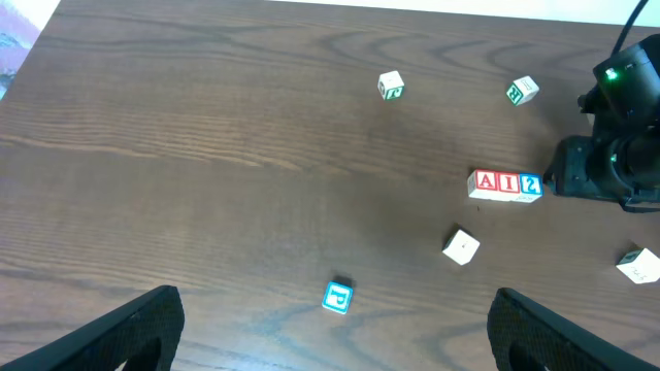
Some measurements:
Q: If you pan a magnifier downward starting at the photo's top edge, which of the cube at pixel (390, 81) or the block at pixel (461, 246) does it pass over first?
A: the cube
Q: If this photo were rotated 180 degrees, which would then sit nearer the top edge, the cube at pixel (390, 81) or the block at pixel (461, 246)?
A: the block
